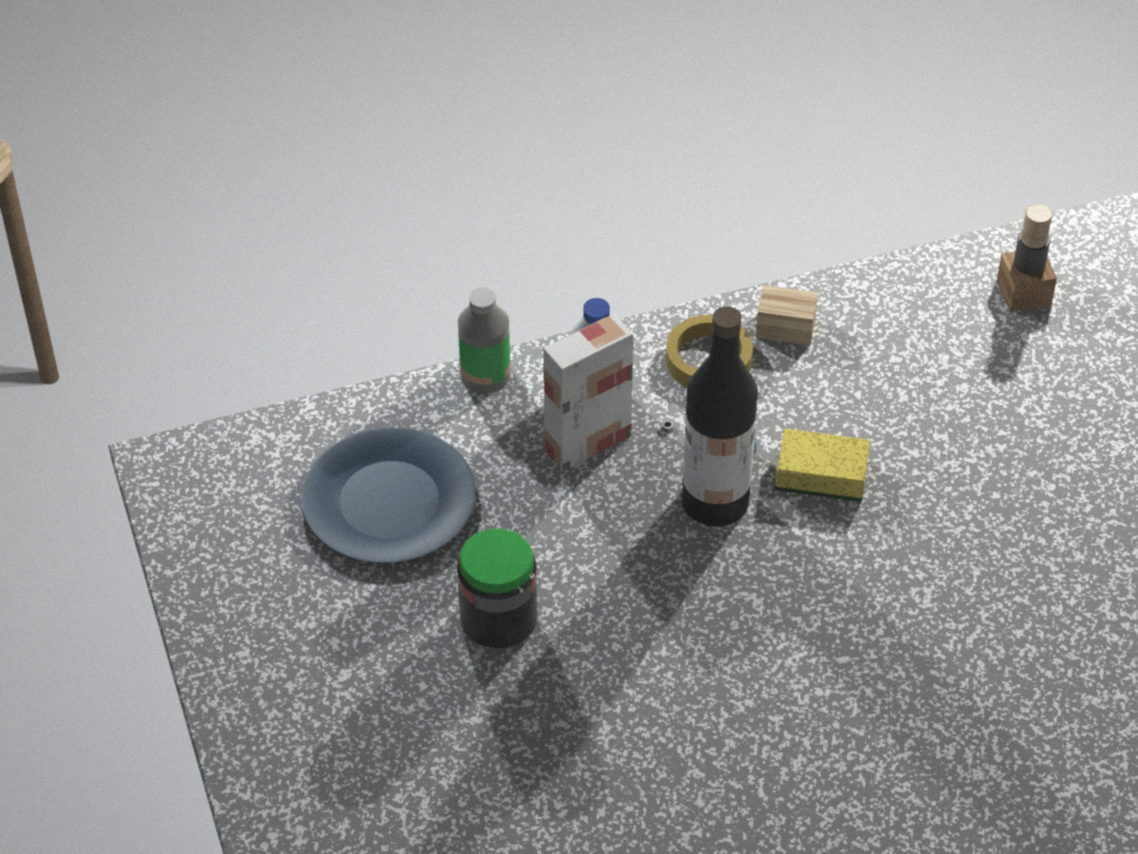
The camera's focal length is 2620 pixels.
The surface at [325, 380] or the cylinder at [1037, 226], which one's closer?
Answer:
The cylinder at [1037, 226].
the surface at [672, 292] or the block at [1025, 286] nearer to camera
Answer:
The block at [1025, 286].
Find the distance between the cylinder at [1037, 226] and the surface at [197, 796]. Report lengths in m.
Answer:
About 1.32 meters.
Please give distance of the surface at [325, 380] from the bottle at [484, 343]. Report lengths in m.
Answer:
About 0.98 meters.
How far into the scene is the surface at [463, 491], counting from the camera? Report lengths in m.
Answer:
About 2.92 meters.
What distance is the sponge at [822, 465] from the camera at? Report lengths in m.
Answer:
About 2.92 meters.
